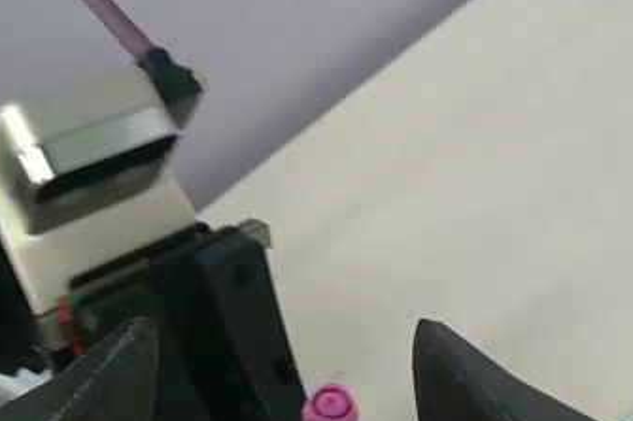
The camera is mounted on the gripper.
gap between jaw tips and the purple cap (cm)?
3.0 cm
